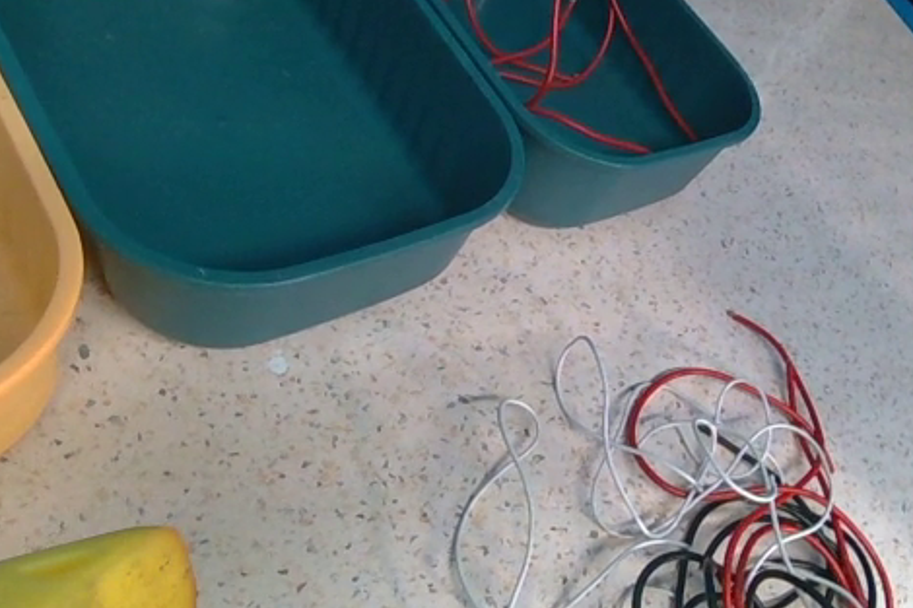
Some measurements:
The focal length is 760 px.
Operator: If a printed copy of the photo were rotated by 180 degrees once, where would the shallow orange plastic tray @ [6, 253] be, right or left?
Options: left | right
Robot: right
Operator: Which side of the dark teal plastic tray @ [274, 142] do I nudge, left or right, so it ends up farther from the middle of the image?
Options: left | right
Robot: right
